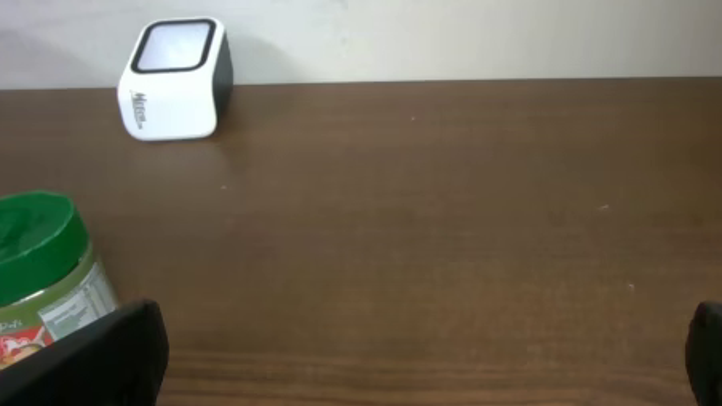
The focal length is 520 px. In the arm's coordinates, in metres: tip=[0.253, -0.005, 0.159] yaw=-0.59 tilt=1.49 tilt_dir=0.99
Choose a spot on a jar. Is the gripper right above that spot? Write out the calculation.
Jar: pixel (11, 267)
Going straight down, the gripper lands: below the image
Offset right in the image ≈ -0.197 m
Offset up in the image ≈ 0.115 m
Image right, in the arm's axes = (cos(yaw), sin(yaw)) = (cos(-0.59), sin(-0.59)) = (0.831, -0.556)
Image up, in the arm's axes = (-sin(yaw), cos(yaw)) = (0.556, 0.831)
Move = offset right × image right + offset up × image up = -0.197 × (0.831, -0.556) + 0.115 × (0.556, 0.831) = (-0.100, 0.205) m
Target = tip + move = (0.253, -0.005) + (-0.100, 0.205) = (0.153, 0.200) m
Distance to move = √((-0.100)² + 0.205²) = 0.228 m
Lined up (within 0.02 m)? 0.228 ≥ 0.02, so no
